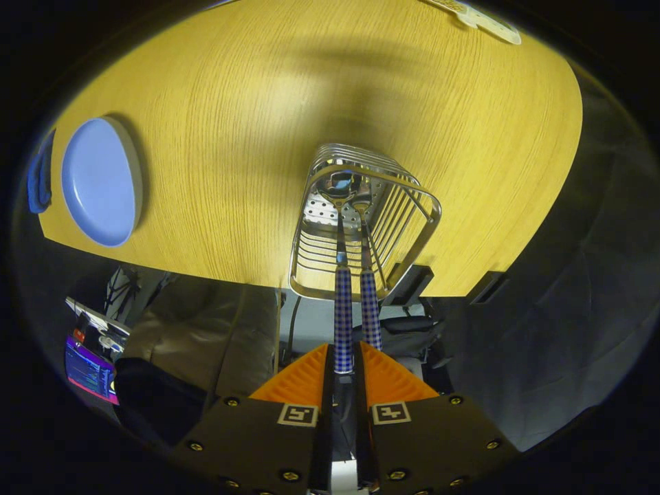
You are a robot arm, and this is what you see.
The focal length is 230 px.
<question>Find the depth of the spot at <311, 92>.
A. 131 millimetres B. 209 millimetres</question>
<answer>A. 131 millimetres</answer>
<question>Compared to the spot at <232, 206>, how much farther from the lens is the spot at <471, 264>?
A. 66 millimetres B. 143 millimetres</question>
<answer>A. 66 millimetres</answer>
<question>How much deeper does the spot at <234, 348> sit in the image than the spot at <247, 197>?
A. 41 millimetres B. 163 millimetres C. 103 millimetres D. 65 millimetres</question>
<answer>B. 163 millimetres</answer>
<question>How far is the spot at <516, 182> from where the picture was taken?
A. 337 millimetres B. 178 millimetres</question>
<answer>B. 178 millimetres</answer>
